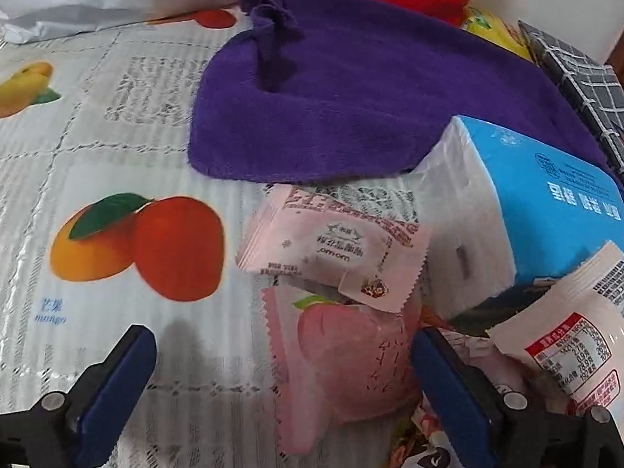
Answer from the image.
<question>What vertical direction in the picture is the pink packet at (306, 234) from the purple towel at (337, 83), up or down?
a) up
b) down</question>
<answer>b)</answer>
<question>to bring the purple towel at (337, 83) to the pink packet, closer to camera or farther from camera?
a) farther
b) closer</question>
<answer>b)</answer>
